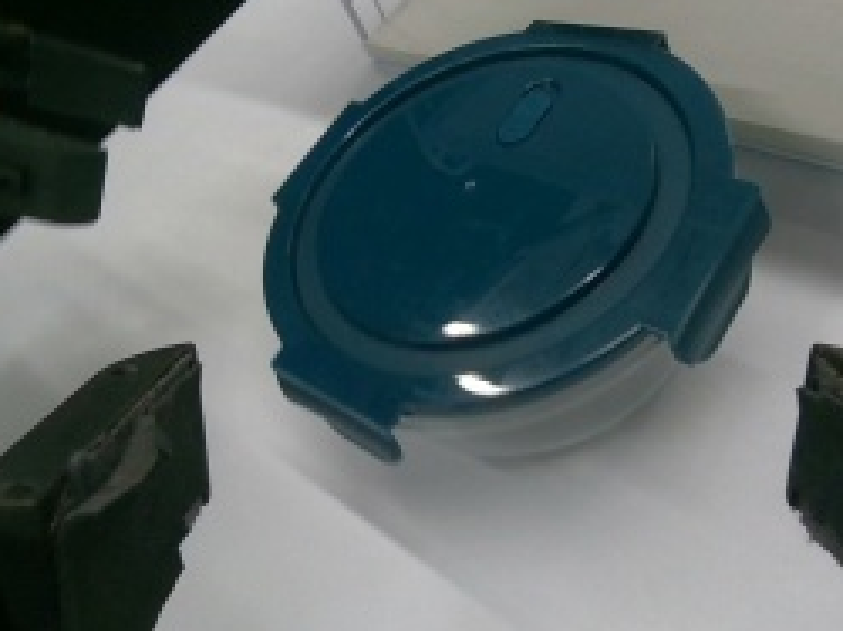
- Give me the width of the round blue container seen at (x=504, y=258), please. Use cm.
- Around 14.2cm.
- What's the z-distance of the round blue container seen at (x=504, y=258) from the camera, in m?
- Around 0.202m.
